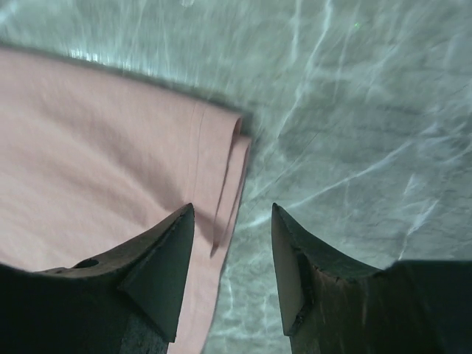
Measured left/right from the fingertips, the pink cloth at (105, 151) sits 9 cm to the left.
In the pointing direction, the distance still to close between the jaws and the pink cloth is 7 cm.
